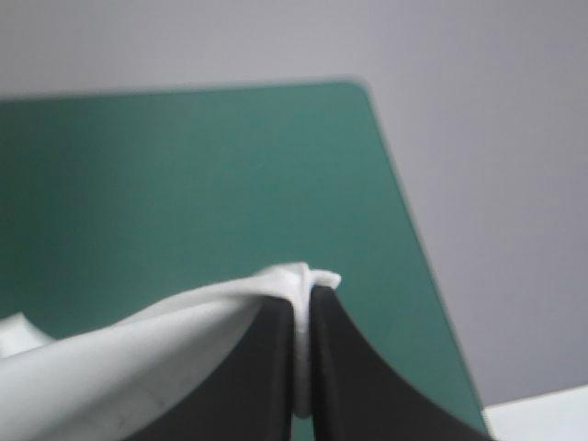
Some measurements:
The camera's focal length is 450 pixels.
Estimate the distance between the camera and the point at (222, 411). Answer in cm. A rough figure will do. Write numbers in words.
Seven centimetres.
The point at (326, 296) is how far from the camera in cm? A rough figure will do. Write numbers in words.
Eleven centimetres.
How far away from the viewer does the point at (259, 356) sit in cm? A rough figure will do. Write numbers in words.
Eight centimetres.
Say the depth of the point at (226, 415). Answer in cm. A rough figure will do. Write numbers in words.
Seven centimetres.
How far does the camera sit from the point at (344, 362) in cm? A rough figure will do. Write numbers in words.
Eight centimetres.
